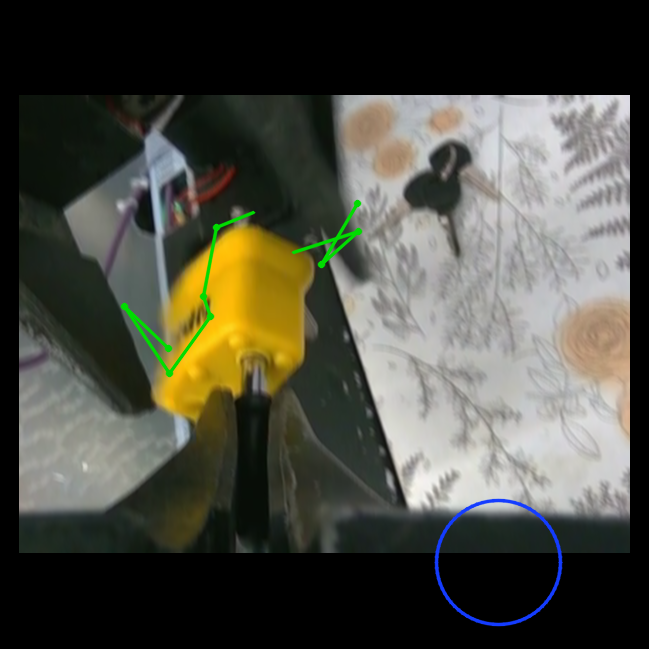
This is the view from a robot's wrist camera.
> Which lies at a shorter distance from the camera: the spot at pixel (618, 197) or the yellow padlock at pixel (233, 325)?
The yellow padlock at pixel (233, 325)
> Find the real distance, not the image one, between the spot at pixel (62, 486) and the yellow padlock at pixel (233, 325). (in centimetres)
34.1 cm
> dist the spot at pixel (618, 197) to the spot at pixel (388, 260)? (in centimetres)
12.1 cm
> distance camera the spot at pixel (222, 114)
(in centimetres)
43.0 cm
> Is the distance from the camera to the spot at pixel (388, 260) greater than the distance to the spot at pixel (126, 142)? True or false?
True
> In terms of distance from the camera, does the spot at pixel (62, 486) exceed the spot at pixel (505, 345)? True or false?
True
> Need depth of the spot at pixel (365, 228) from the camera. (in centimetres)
38.8 cm
